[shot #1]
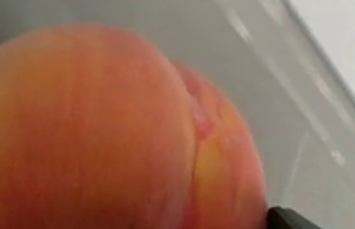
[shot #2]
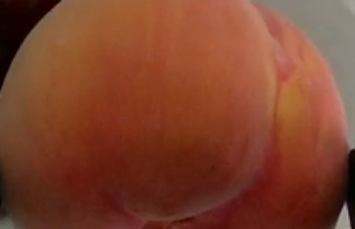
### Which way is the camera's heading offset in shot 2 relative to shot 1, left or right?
left

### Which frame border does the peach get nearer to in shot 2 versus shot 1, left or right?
right

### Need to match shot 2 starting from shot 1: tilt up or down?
down

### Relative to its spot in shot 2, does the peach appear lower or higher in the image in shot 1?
lower

